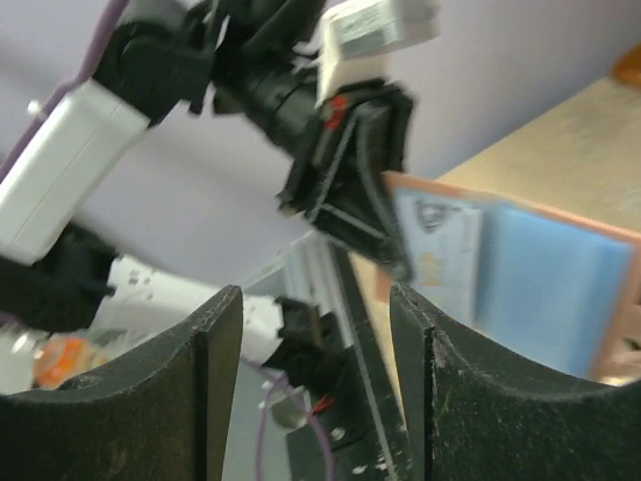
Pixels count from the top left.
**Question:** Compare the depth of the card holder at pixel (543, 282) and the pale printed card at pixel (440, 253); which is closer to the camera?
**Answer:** card holder

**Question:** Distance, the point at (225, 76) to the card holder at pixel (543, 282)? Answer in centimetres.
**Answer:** 24.9

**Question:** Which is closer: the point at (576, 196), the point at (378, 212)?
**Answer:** point at (378, 212)

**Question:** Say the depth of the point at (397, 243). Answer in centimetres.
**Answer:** 30.3

